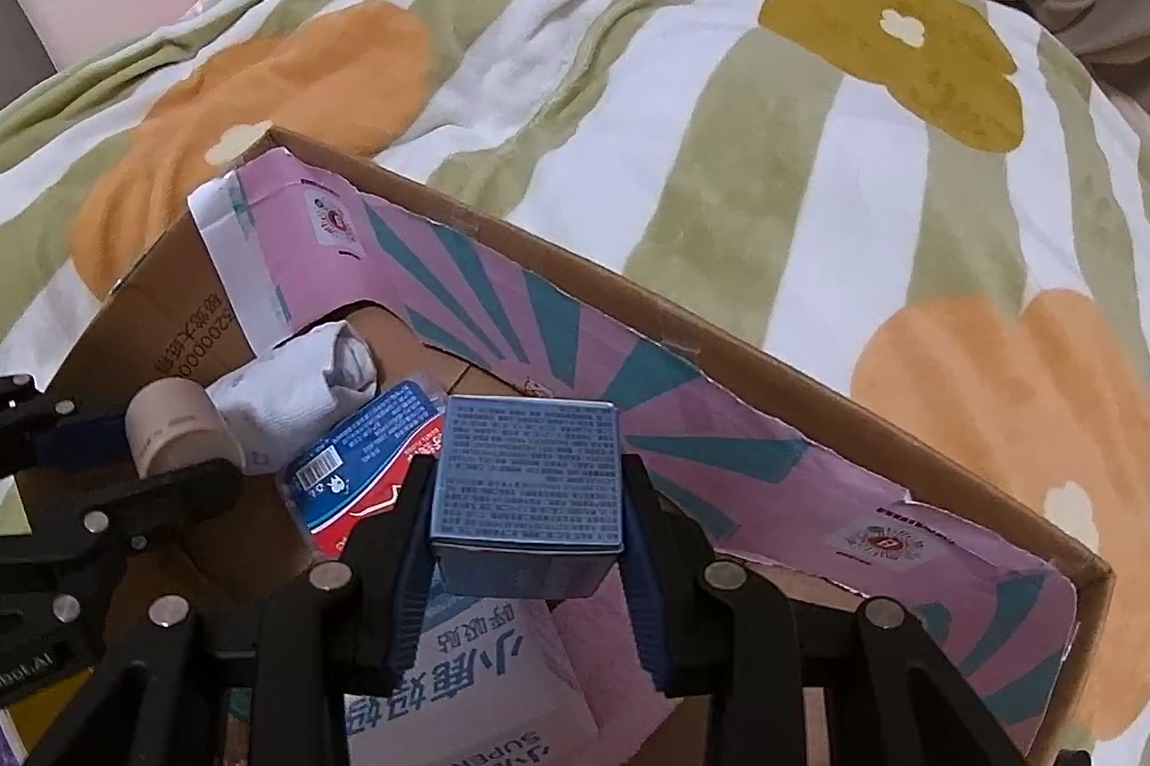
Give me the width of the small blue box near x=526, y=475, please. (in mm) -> It's about 37 mm across.
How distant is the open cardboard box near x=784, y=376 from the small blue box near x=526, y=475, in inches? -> Approximately 2 in.
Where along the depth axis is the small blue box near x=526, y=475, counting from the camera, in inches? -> The camera is 4 in from the small blue box near x=526, y=475.
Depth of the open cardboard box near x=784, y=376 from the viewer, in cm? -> 11 cm, roughly.
